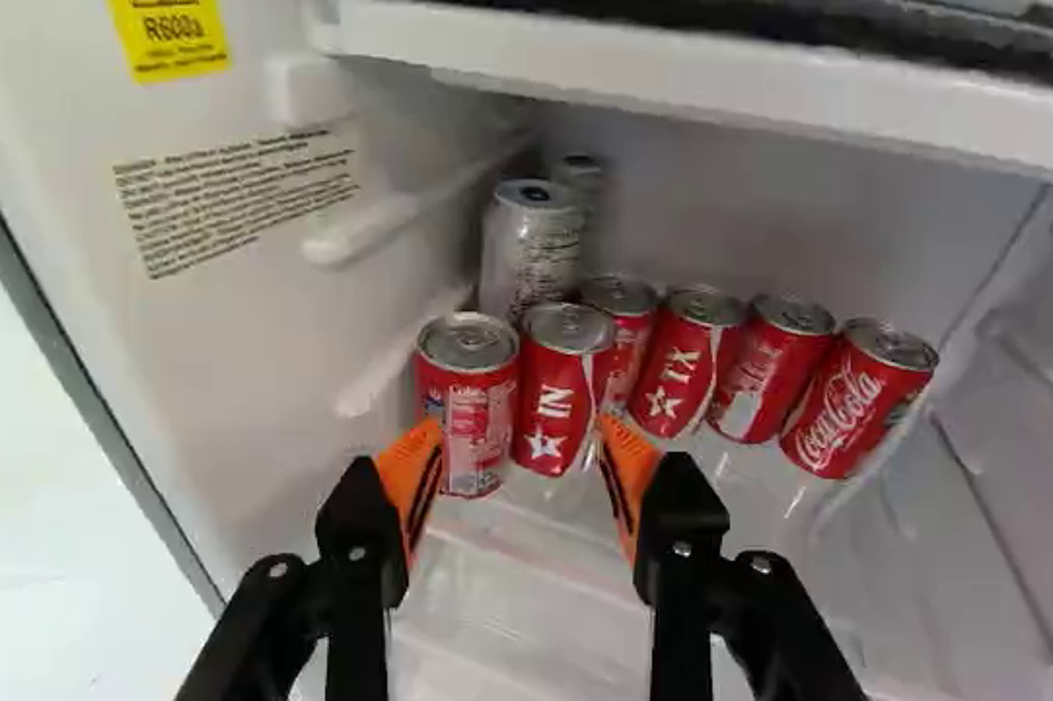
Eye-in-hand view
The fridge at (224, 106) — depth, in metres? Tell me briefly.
The fridge at (224, 106) is at a depth of 0.132 m.

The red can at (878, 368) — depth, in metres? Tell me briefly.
The red can at (878, 368) is at a depth of 0.274 m.

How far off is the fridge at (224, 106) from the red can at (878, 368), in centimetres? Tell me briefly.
The 3D distance between the red can at (878, 368) and the fridge at (224, 106) comes to 33.9 cm.

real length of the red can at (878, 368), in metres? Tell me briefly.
The maximum extent of the red can at (878, 368) is roughly 0.107 m.

